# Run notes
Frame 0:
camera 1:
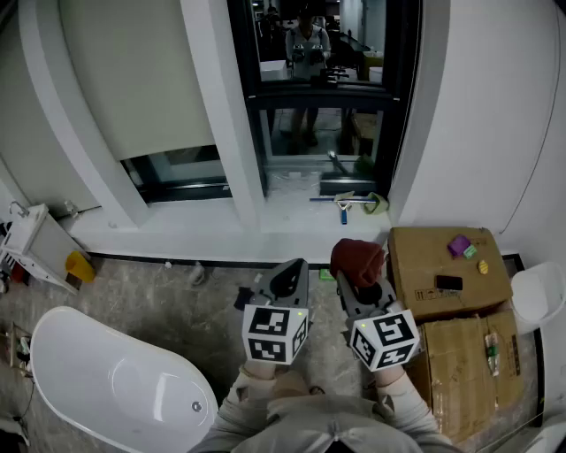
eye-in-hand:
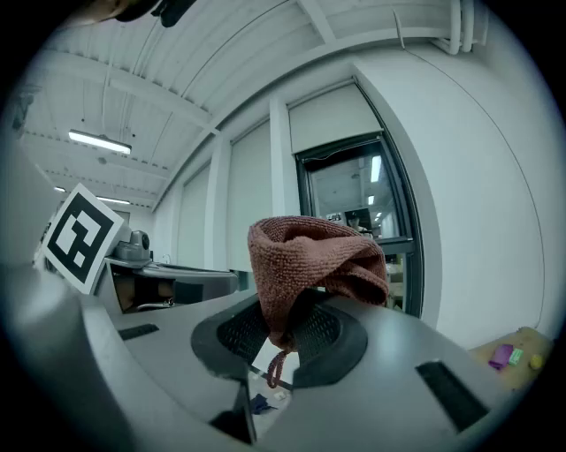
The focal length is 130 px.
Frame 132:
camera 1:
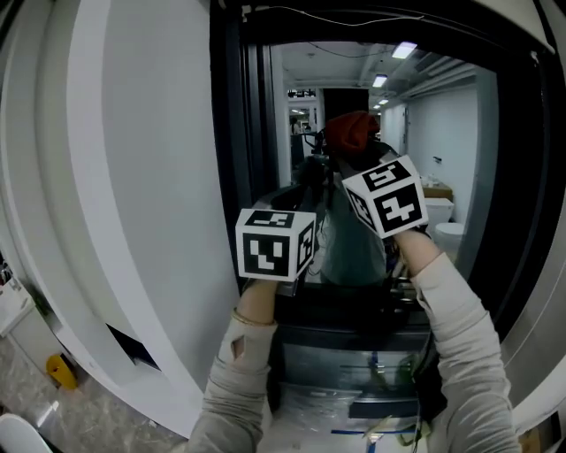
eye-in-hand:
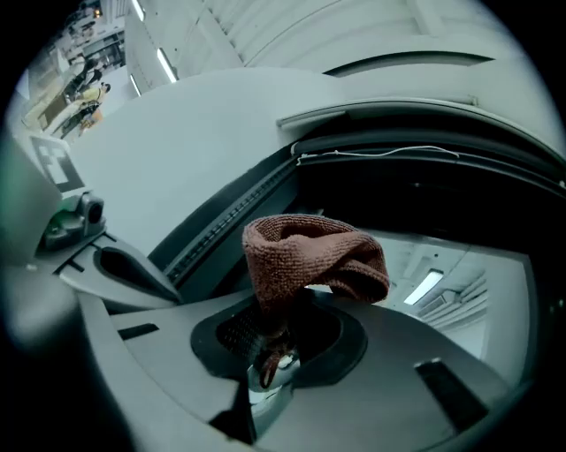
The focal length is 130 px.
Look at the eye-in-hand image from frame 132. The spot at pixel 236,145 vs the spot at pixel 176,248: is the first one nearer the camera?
no
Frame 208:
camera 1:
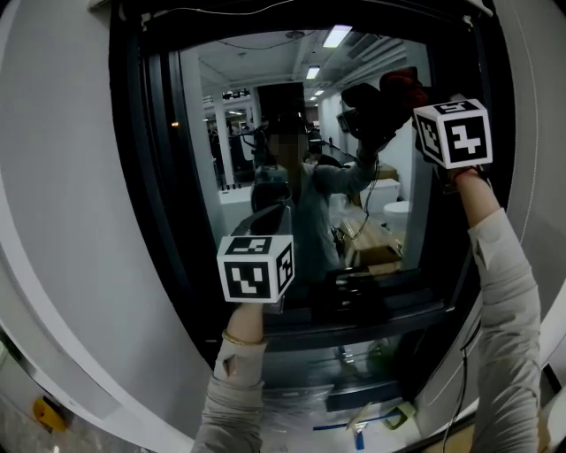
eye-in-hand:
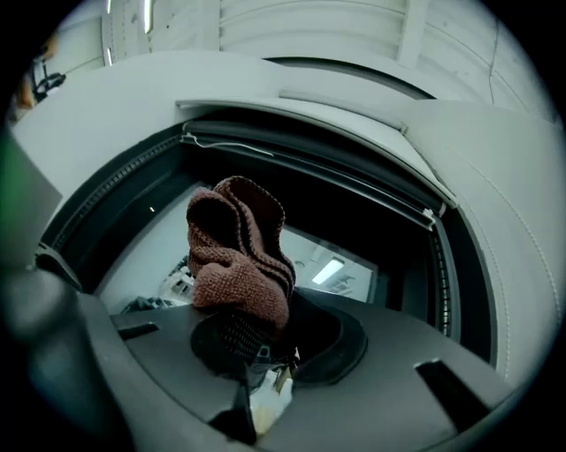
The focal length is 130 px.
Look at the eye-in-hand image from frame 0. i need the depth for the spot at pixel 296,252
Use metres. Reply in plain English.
0.071 meters.
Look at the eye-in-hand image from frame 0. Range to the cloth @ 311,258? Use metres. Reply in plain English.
That's 0.072 meters.
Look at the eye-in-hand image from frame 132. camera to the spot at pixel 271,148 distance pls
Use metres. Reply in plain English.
Depth: 0.324 meters.
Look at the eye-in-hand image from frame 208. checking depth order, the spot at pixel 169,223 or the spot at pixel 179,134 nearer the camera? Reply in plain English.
The spot at pixel 179,134, it seems.
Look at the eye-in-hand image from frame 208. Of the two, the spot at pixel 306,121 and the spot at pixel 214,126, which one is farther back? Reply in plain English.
The spot at pixel 214,126 is more distant.
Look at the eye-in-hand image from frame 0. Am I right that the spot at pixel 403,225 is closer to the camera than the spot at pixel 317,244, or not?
no
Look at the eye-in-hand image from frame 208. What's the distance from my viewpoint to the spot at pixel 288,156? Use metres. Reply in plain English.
0.225 meters, roughly.
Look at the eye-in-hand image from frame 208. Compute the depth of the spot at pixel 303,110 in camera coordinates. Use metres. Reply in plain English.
About 0.199 meters from the camera.
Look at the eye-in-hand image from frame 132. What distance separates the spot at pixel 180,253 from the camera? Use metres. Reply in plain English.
I'd say 0.196 meters.
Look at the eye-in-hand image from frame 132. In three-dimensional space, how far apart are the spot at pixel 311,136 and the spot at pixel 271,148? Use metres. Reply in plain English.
Just about 0.175 meters.
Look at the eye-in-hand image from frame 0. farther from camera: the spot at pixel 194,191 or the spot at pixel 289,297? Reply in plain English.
My answer is the spot at pixel 194,191.
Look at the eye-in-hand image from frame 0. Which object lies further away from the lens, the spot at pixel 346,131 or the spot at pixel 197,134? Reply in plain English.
My answer is the spot at pixel 197,134.
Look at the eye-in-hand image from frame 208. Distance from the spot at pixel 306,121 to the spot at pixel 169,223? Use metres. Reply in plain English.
roughly 0.542 meters
